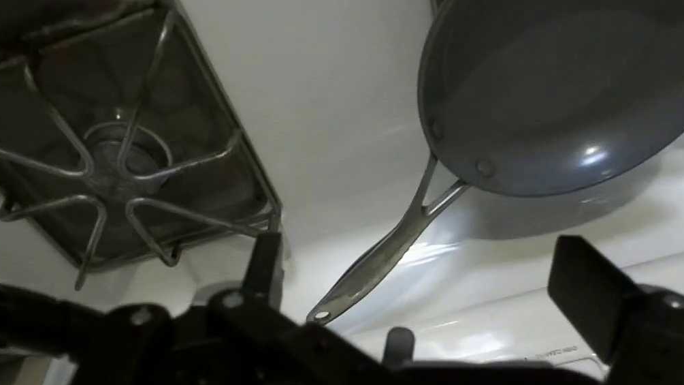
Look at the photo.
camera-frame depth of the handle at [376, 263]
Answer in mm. 418
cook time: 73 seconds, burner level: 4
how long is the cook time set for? 73 seconds
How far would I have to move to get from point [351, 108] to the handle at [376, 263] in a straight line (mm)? 130
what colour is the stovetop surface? white
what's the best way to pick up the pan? grip it firmly by the handle
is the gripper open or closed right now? it's open
